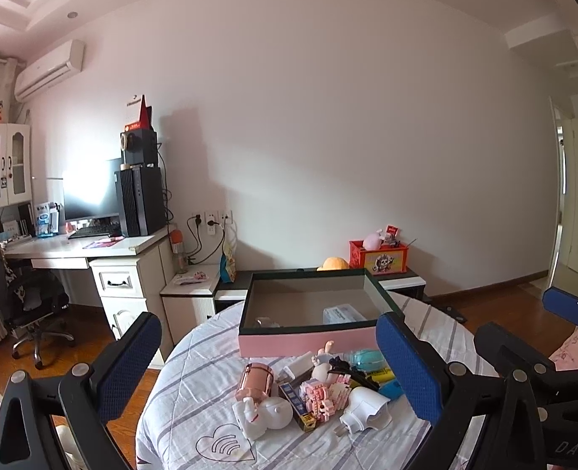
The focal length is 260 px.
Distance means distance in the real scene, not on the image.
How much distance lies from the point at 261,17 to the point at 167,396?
199.5cm

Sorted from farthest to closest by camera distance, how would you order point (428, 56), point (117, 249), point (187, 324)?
point (428, 56)
point (187, 324)
point (117, 249)

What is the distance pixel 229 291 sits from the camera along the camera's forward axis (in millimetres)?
1351

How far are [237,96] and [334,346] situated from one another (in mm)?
1510

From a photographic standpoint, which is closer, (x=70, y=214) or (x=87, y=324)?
(x=70, y=214)

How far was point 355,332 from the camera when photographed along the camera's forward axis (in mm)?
394

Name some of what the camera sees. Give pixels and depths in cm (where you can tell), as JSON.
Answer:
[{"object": "striped cloth", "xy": [297, 463]}, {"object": "office chair", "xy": [20, 298]}, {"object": "white packet", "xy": [342, 313], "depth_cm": 46.2}, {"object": "computer", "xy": [99, 197], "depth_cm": 132.3}, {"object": "pink brick toy", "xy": [321, 393], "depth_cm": 26.1}, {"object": "white plug adapter", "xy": [364, 408], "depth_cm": 24.0}]

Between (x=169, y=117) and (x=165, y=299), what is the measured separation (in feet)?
3.677

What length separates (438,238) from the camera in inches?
67.03

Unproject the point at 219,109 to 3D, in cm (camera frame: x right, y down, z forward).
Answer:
(-41.4, -77.8, 142.9)

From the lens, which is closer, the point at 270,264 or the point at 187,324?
the point at 187,324

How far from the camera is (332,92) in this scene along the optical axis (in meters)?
1.454

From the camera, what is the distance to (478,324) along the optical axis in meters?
1.442

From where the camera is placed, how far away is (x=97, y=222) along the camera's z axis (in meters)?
1.419

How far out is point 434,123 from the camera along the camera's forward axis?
1.532 meters

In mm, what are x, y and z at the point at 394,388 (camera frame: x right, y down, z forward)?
(150, 209, 289)

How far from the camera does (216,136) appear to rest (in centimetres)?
146.1

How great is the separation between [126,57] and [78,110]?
0.555m
